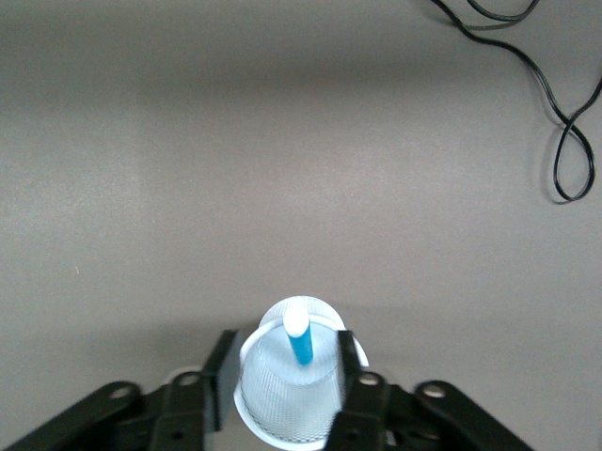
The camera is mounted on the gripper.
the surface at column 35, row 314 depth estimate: 325 mm
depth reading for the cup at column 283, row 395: 287 mm
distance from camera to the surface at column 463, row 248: 337 mm
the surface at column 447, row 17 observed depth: 345 mm
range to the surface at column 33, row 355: 324 mm
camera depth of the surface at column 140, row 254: 329 mm
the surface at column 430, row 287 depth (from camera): 335 mm
